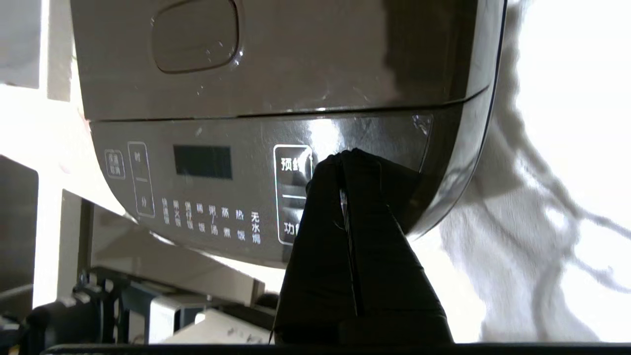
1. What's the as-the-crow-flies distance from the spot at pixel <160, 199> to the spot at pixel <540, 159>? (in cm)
27 cm
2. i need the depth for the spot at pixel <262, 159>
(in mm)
142 mm
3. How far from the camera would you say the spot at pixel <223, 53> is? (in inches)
6 in
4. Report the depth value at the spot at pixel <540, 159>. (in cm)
25 cm
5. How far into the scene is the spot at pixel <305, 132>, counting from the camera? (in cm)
13 cm
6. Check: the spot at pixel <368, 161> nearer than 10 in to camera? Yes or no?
Yes
